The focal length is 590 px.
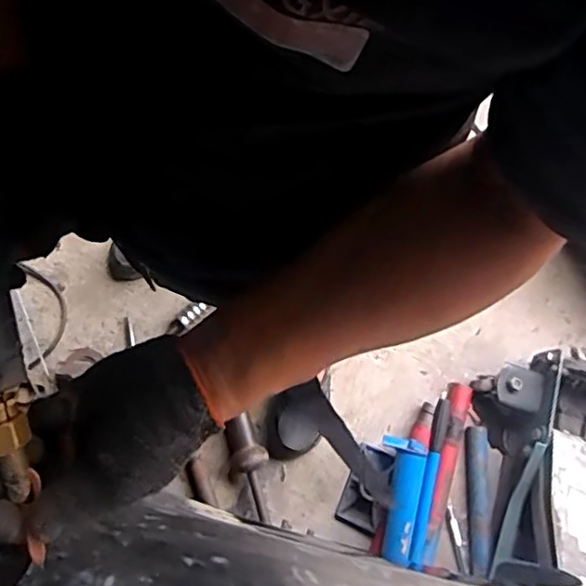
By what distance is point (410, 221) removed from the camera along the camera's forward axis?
34.5cm

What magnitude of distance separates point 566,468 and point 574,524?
0.10 metres

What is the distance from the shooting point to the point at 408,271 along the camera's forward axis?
1.116ft

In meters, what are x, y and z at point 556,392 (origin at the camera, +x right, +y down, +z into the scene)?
(0.534, 0.197, 1.304)

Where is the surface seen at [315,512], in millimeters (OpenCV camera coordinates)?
(40, 453, 1300)

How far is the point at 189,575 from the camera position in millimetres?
416

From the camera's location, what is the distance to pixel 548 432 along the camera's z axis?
50.43 inches

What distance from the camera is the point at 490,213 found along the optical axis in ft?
1.10

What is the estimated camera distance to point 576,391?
1.37 meters

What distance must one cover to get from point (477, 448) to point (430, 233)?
111.6 cm

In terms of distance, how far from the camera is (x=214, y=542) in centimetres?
45.5

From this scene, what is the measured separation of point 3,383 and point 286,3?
251 millimetres

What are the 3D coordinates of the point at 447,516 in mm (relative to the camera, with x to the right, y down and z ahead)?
(314, 459, 1323)

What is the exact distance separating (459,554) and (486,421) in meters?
0.28

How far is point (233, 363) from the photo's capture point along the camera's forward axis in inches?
13.90

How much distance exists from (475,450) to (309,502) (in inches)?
14.72

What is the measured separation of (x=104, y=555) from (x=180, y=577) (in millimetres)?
55

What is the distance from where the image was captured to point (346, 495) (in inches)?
51.54
